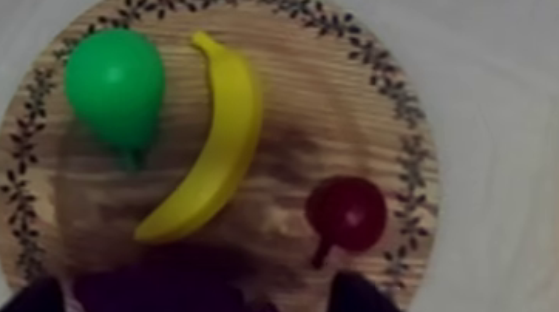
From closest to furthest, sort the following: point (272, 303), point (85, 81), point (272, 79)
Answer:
point (85, 81)
point (272, 303)
point (272, 79)

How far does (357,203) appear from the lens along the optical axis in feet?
1.193

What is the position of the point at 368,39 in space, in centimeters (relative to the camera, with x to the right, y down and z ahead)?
(6.3, -8.2, 41.6)

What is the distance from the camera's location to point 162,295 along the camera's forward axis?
344mm

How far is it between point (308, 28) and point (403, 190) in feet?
0.427

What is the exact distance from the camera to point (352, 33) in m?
0.417

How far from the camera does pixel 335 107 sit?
0.412m

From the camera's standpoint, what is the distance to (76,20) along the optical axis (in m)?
0.405

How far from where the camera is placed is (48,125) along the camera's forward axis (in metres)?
0.393

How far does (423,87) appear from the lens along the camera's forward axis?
1.399ft

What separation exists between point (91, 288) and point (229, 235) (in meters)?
0.097

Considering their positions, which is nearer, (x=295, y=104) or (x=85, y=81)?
(x=85, y=81)

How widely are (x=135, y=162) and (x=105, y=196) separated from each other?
3.1 cm

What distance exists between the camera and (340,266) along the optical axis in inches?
15.51

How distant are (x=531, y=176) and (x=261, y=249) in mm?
209

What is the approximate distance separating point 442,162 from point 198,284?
192 millimetres

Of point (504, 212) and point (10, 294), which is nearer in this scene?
point (10, 294)

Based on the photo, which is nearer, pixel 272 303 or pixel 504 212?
pixel 272 303

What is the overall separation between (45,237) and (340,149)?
209mm

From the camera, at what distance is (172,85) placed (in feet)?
1.346

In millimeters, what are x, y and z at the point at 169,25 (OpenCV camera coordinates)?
(-77, -93, 412)

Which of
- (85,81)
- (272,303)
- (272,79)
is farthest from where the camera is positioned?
(272,79)

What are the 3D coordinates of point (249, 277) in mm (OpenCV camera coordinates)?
(-20, 80, 391)
